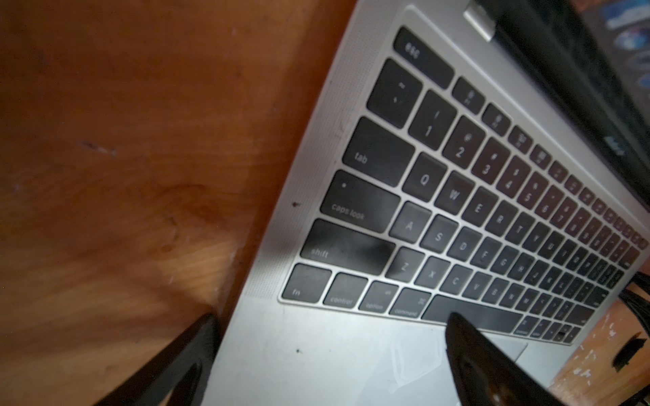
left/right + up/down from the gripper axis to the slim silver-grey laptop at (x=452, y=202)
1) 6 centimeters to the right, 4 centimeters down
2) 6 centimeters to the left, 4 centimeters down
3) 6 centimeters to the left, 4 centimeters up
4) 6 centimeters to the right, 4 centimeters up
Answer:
4
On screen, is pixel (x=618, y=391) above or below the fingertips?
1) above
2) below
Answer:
2
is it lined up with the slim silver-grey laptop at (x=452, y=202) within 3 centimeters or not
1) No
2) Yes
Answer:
1
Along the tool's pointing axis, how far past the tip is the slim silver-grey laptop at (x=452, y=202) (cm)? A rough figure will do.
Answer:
3 centimeters
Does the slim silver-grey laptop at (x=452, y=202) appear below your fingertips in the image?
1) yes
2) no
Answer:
2
